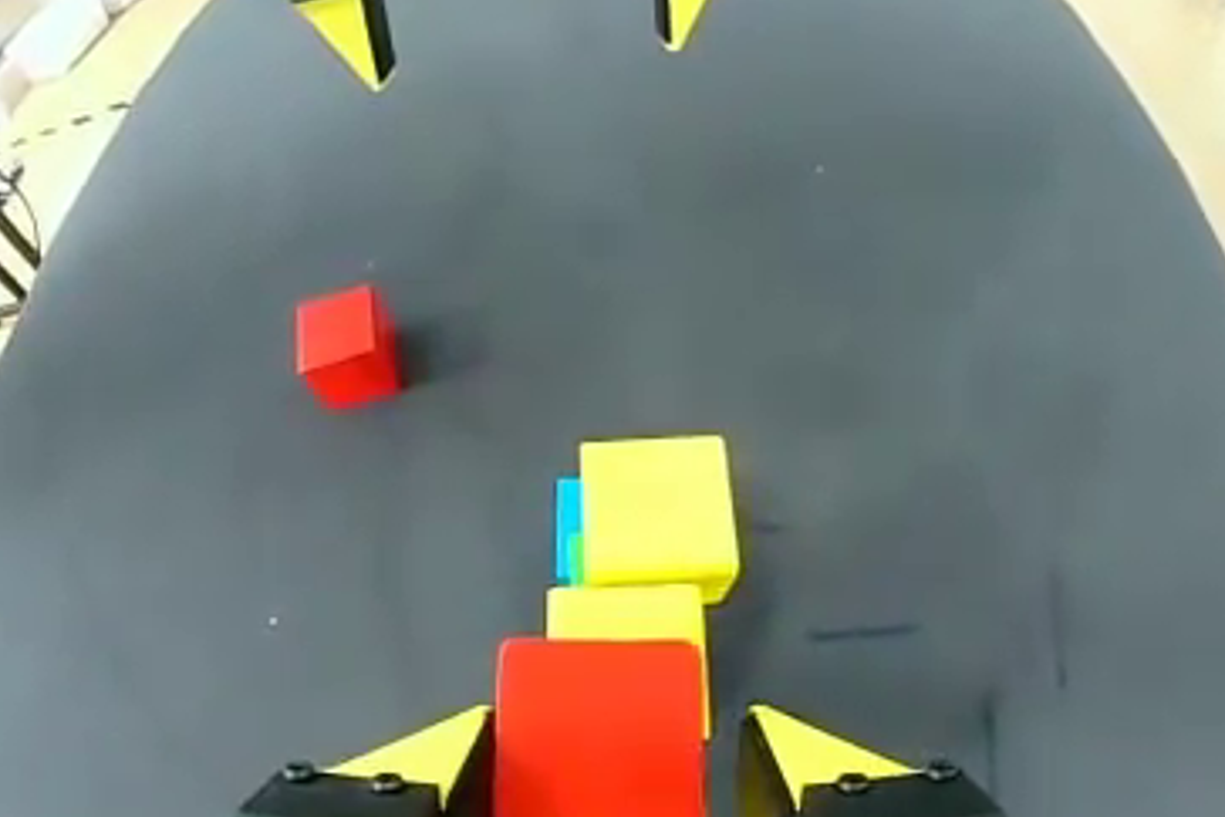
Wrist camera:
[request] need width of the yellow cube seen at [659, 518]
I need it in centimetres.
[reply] About 2.9 cm.
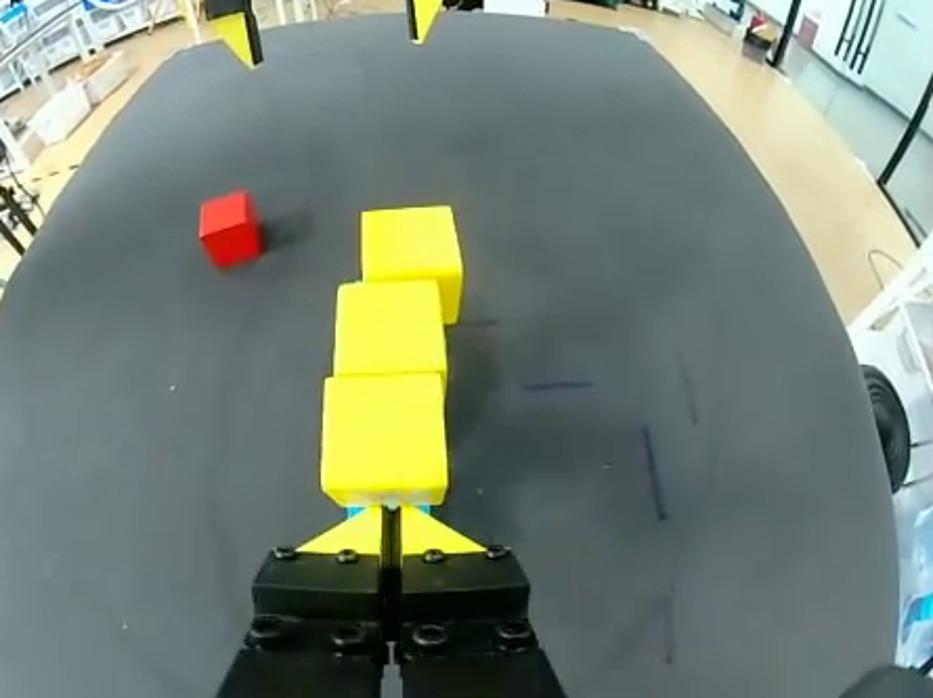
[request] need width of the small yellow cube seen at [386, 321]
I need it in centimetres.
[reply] About 2.8 cm.
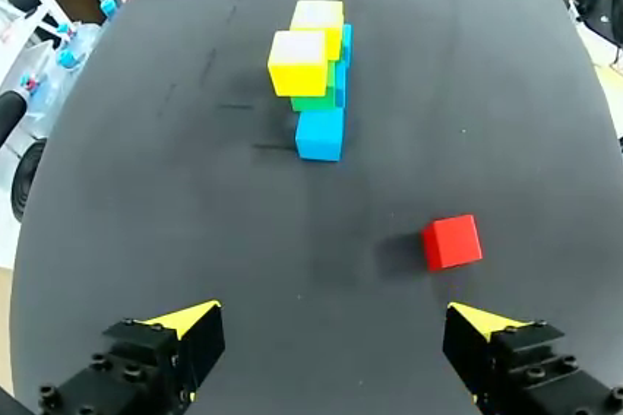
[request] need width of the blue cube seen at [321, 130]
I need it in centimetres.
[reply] About 3.1 cm.
